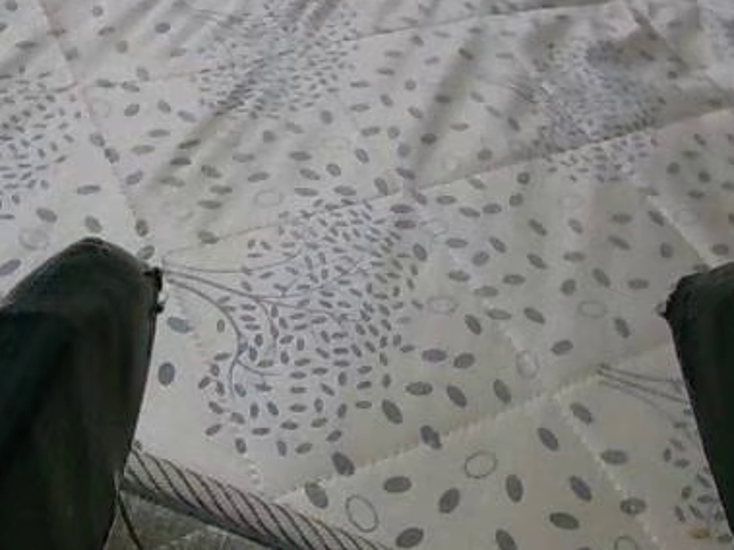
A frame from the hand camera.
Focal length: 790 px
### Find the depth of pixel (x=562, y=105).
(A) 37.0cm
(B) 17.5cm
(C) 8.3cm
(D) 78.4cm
A

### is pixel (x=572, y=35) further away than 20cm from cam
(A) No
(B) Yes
B

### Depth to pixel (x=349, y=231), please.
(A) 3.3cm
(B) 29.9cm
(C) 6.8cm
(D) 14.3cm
B

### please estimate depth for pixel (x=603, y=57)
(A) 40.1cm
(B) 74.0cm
A

